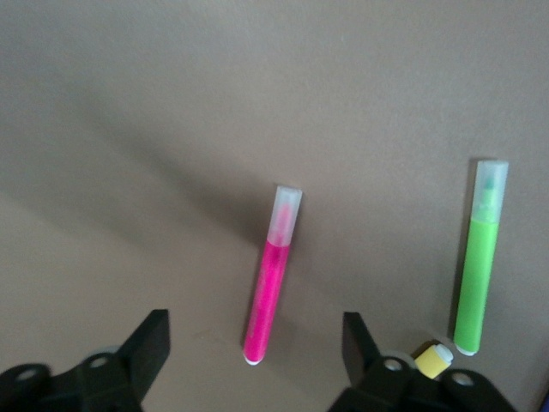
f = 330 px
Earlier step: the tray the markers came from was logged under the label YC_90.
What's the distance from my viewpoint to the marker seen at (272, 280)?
~216 mm

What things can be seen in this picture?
Two marker-like sticks, one pink and one green, a small yellow piece with a pale end, a sliver of something blue at the edge, and black gripper parts are on or above a plain greyish surface.

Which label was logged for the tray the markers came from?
YC_90

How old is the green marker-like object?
The photo can't show how old it is.

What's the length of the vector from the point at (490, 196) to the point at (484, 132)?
~37 mm

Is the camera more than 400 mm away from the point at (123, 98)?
no

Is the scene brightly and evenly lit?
No, the light is fairly dim and uneven, with soft shadows across the surface.

